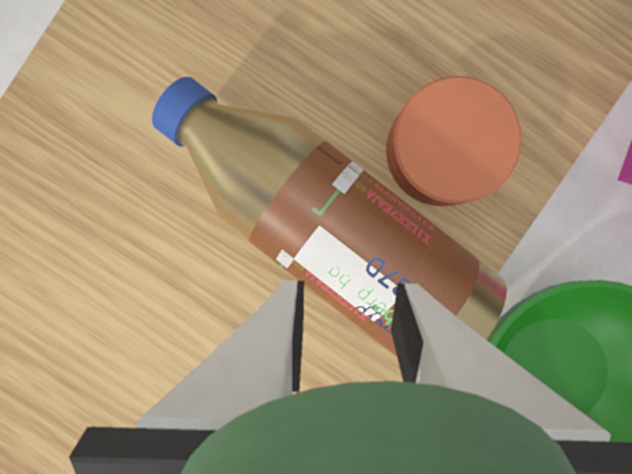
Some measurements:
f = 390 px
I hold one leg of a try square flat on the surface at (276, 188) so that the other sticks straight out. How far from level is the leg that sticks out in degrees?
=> 86 degrees.
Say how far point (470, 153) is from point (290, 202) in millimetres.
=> 94 millimetres.
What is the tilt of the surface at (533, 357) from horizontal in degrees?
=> 0 degrees.
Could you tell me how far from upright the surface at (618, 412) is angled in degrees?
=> 50 degrees.
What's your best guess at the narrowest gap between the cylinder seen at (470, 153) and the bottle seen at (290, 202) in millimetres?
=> 10 millimetres.
